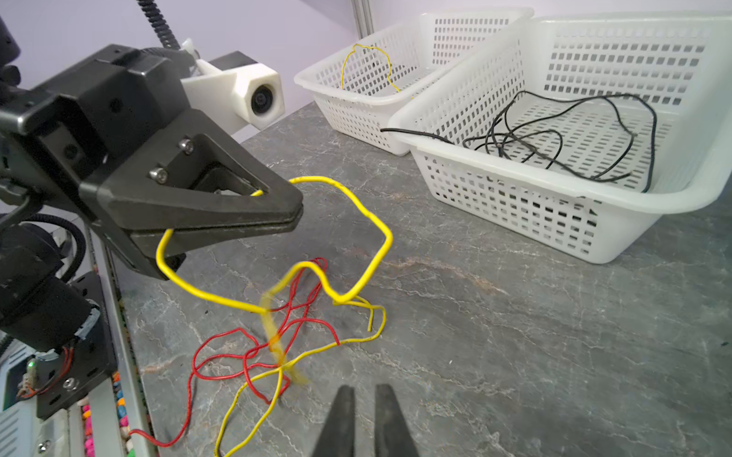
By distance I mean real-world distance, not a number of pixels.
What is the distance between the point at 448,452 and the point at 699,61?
1.610ft

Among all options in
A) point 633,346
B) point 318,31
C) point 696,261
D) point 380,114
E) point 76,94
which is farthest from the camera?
point 318,31

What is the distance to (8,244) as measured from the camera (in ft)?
0.944

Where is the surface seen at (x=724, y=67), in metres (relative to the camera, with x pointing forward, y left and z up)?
(0.344, -0.396, 0.166)

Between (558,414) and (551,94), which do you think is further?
(551,94)

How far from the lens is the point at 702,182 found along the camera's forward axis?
0.194 m

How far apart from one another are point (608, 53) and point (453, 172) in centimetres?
31.0

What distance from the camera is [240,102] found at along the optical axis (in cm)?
20.6

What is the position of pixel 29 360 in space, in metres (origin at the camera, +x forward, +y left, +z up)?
(0.364, 0.393, -0.144)

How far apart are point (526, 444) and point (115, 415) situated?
0.354 metres

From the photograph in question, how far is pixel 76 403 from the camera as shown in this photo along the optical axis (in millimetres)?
312

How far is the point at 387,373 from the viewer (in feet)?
0.862

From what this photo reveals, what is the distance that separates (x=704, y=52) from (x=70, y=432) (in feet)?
2.512

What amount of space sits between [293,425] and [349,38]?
2.763 feet

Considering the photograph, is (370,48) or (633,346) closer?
(633,346)

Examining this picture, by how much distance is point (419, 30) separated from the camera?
0.661 meters

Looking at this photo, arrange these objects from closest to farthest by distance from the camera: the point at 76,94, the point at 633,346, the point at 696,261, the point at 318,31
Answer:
the point at 76,94 < the point at 633,346 < the point at 696,261 < the point at 318,31

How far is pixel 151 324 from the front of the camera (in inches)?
14.29

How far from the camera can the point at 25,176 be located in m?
0.146

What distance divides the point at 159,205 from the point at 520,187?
257mm

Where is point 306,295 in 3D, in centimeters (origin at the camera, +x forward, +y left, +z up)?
(34.1, 6.5, -6.8)

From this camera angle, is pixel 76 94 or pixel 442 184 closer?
pixel 76 94

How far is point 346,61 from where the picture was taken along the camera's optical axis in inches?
23.28
